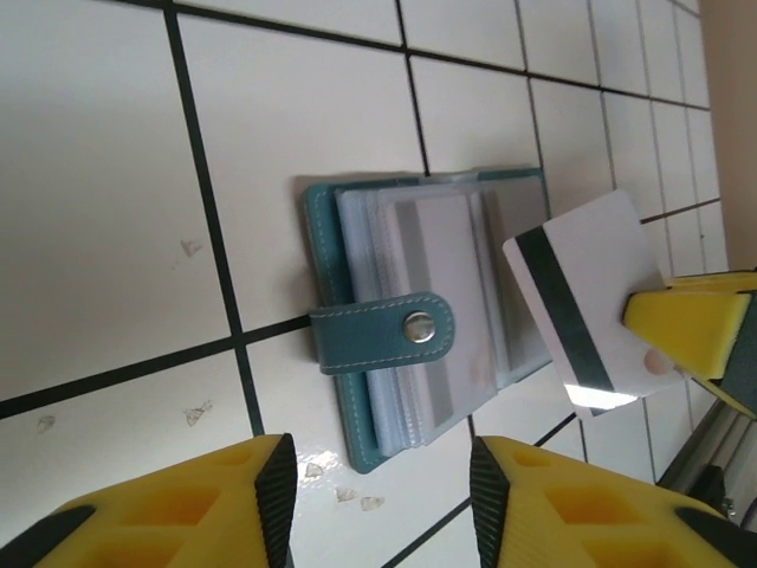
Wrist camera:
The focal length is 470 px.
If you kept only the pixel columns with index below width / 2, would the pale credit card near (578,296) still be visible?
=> no
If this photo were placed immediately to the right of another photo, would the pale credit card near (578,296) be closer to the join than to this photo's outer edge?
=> no
